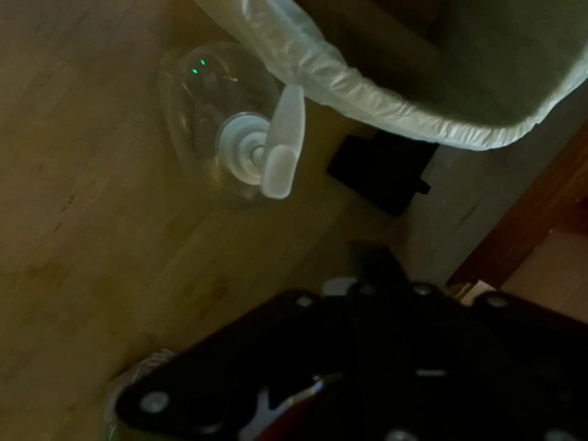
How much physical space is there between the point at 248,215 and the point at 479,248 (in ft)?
0.735

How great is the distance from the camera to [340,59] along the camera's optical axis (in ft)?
0.744

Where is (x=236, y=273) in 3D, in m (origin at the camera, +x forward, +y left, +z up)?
(0.482, 0.062, -0.057)

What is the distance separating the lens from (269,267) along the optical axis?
492 millimetres

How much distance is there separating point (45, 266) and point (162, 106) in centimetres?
18.5

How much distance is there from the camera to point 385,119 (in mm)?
247

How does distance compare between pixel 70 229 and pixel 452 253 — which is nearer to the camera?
pixel 70 229

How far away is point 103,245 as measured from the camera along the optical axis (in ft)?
1.401

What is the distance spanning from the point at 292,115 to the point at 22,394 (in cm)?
45.1

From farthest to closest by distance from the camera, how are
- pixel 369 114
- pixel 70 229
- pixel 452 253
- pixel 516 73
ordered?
pixel 452 253 → pixel 70 229 → pixel 516 73 → pixel 369 114

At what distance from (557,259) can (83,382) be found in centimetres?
49.8

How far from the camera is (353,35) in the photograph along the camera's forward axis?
288 millimetres

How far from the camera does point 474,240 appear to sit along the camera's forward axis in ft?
1.874

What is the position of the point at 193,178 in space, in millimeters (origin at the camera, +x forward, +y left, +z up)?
(433, 98, 41)

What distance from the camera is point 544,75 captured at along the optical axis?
27.5cm

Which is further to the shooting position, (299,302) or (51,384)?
(51,384)

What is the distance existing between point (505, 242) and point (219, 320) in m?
0.299

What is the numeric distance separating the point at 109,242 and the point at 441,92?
0.321 m

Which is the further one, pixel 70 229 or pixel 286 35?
pixel 70 229

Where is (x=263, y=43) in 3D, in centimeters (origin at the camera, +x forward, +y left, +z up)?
(21.5, 1.5, 8.5)

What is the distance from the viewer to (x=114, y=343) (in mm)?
464

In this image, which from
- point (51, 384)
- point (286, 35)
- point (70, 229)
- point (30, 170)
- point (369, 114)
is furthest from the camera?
point (51, 384)

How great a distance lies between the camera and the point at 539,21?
0.918 ft
